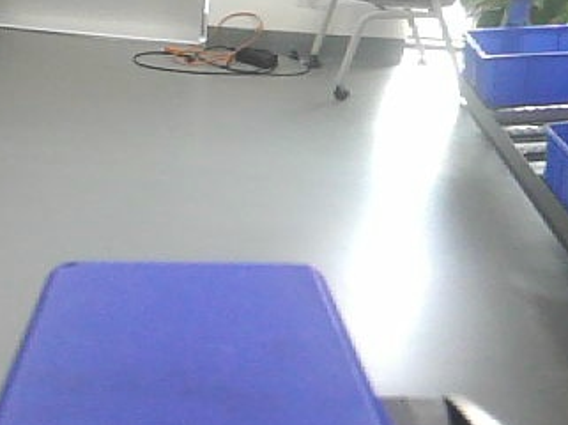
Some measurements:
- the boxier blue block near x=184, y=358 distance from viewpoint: 0.10 meters
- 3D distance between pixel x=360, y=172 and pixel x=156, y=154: 0.67 meters
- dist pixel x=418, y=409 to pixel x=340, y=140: 3.11 meters
